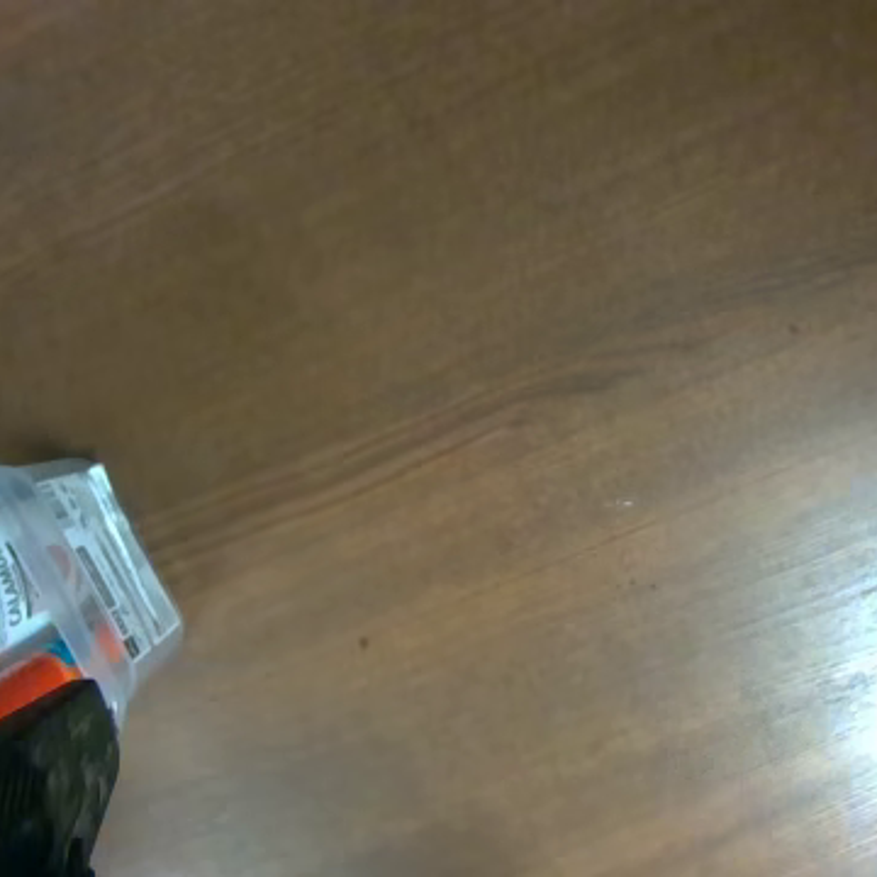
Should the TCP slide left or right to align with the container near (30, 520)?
left
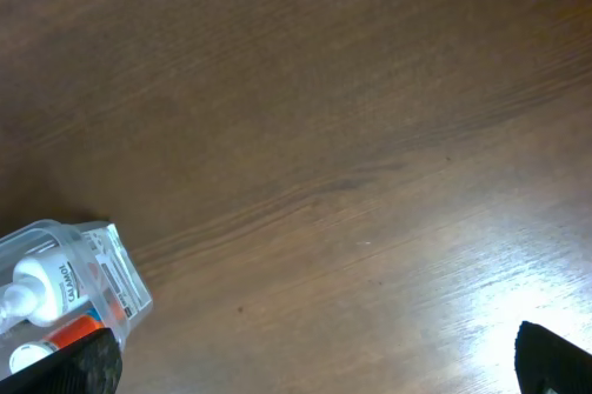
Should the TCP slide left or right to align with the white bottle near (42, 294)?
left
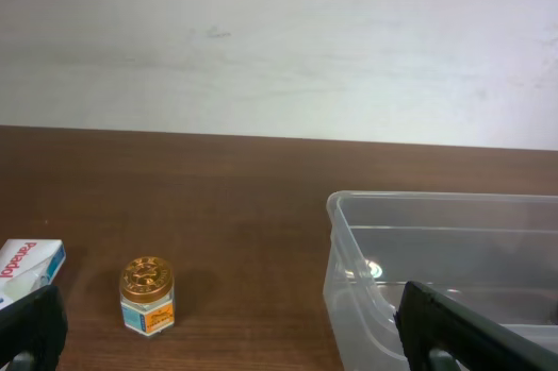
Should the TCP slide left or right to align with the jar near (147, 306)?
left
